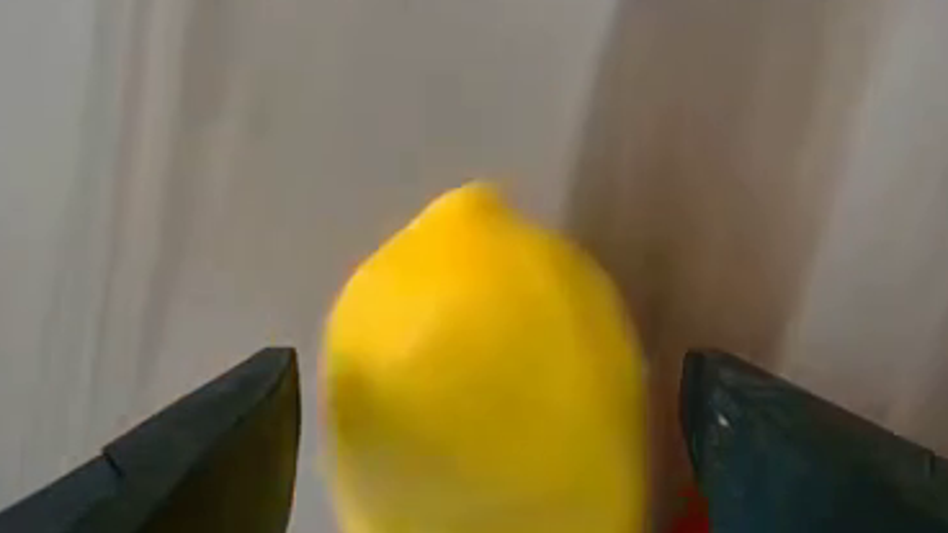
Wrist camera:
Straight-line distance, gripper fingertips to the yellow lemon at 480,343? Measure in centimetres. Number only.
0.7
